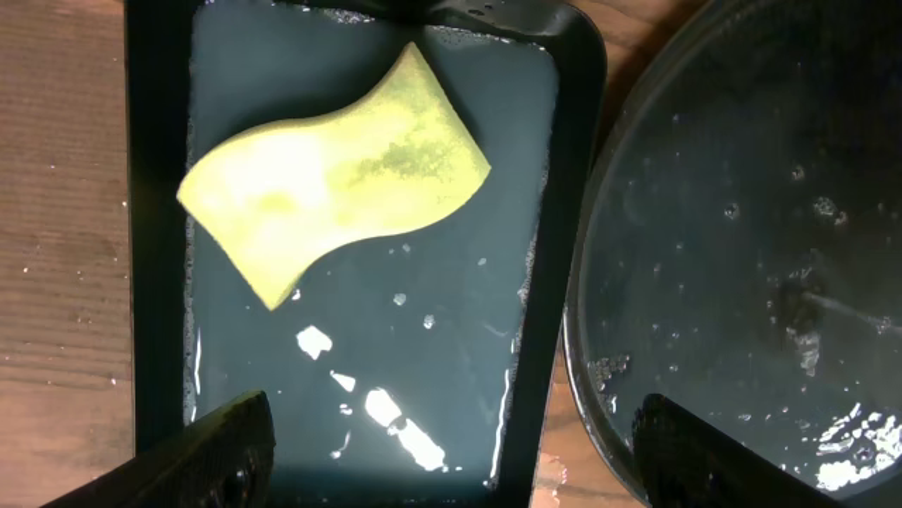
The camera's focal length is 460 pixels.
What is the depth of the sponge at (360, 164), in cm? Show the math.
Actual span ≈ 11.6 cm
Endpoints: (217, 242), (456, 114)
Span in the image = √((456 - 217)² + (242 - 114)²) = 271 px
Distance = focal length × actual span / span in the image = 460 × 11.6 / 271 = 19.7 cm
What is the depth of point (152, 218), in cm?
19.2
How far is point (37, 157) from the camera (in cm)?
20.8
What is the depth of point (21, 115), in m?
0.204
